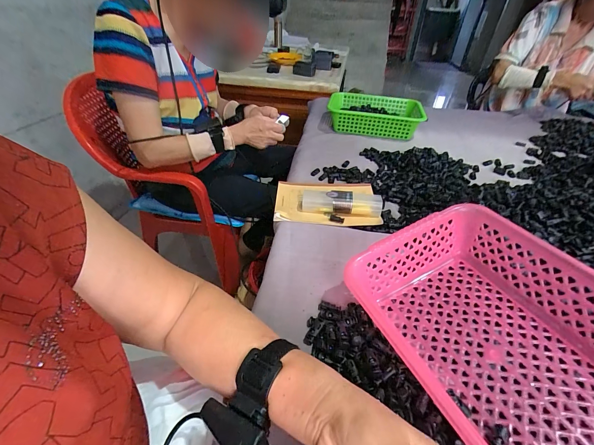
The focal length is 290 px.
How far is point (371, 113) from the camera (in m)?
0.93
